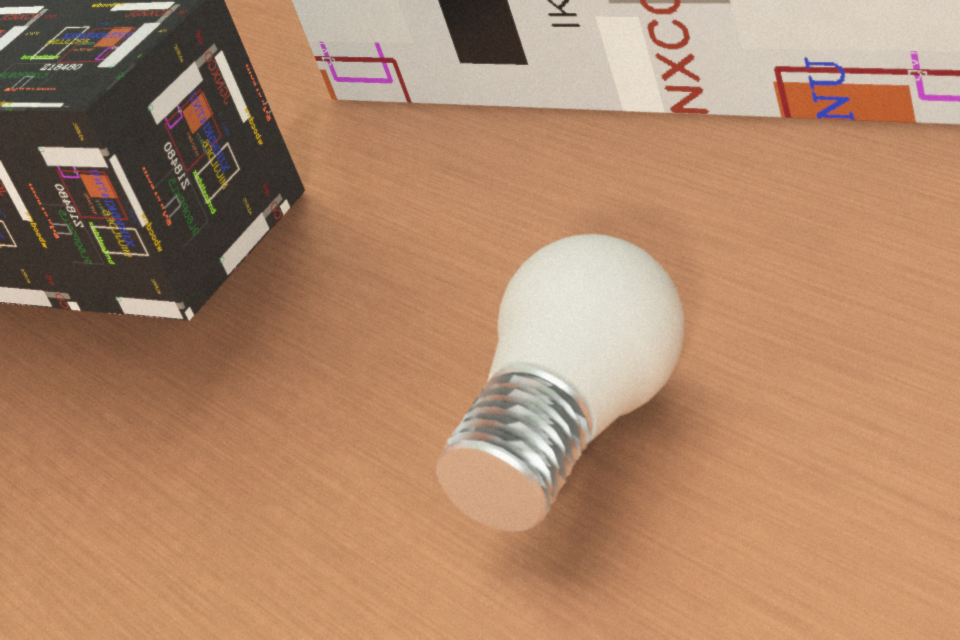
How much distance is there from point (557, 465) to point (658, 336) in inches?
1.55

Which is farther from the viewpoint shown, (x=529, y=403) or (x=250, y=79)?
(x=250, y=79)

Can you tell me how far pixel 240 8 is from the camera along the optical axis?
0.663 meters

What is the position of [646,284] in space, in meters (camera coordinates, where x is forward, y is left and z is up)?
(0.388, -0.036, 0.008)

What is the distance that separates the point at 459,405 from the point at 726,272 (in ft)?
0.243

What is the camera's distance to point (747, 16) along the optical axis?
0.472 meters

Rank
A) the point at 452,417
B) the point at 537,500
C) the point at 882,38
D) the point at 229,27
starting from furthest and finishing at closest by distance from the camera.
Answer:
the point at 229,27 → the point at 882,38 → the point at 452,417 → the point at 537,500

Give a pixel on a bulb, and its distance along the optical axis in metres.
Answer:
(561,374), 0.375 metres

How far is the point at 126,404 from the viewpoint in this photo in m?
0.474

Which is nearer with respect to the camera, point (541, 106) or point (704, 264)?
point (704, 264)

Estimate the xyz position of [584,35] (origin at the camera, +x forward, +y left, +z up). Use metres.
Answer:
(0.506, -0.030, 0.081)

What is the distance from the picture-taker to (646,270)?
39.1 cm

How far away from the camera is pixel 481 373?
43.7 centimetres

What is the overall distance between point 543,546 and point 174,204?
0.541ft

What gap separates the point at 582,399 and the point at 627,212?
0.361 ft

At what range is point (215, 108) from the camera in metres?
0.499

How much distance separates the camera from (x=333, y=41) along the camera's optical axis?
56.1 cm

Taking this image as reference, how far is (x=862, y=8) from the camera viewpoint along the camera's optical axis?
1.484 feet
